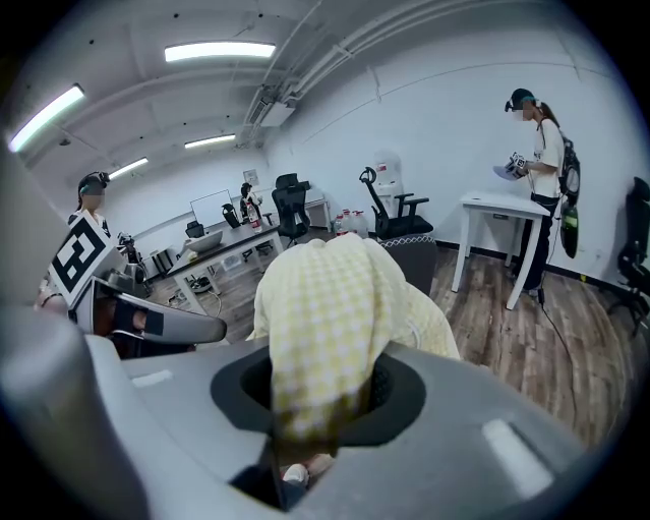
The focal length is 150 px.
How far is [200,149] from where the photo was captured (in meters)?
3.067

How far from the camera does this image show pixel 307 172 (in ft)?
10.344

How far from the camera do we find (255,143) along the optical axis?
4.101m

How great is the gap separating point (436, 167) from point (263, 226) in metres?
1.958

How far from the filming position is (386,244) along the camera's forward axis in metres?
0.238

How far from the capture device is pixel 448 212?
1.499 metres

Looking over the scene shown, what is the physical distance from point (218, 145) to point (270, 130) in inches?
63.82

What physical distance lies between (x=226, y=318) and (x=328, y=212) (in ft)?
8.597

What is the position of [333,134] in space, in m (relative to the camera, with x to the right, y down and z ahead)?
(0.146, -2.184, 2.238)

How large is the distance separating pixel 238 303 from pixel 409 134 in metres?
2.833

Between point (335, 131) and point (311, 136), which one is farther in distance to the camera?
point (311, 136)

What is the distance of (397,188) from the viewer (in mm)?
1785

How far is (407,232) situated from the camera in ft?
4.397

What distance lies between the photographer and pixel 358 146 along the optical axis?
2001mm

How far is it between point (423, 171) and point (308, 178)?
243.1cm

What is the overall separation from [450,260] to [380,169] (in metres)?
1.387

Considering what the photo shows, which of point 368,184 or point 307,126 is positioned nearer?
point 368,184

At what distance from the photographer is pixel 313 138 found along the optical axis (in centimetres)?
260.2

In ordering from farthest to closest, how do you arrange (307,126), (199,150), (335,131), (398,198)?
(199,150)
(307,126)
(335,131)
(398,198)

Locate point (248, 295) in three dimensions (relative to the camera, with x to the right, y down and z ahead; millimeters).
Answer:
(-889, 419, 1669)

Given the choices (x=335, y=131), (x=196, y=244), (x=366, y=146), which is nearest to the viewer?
(x=196, y=244)

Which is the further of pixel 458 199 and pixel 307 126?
pixel 307 126

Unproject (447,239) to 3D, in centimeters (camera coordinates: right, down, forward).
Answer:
(153.7, -25.0, 163.6)
